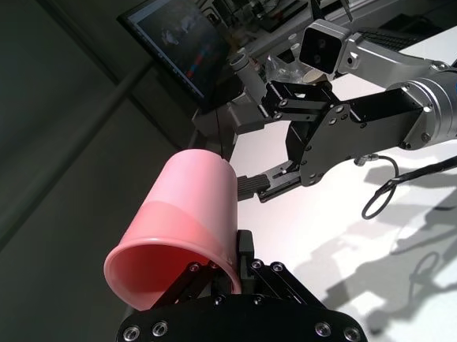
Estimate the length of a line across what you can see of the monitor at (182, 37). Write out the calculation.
Actual span ≈ 38.2 cm
Edges: (147, 1), (219, 76)
Span in pixels = √((219 - 147)² + (76 - 1)²) = 104 px
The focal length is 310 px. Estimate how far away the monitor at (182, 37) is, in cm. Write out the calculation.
Distance from the camera = focal length · actual span / span in pixels = 310 · 38.2 / 104 = 113.9 cm
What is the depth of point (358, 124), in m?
0.214
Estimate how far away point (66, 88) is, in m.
1.116
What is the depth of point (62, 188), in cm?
92.8
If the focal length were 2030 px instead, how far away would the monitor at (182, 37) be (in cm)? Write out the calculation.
Distance from the camera = focal length · actual span / span in pixels = 2030 · 38.2 / 104 = 745.6 cm
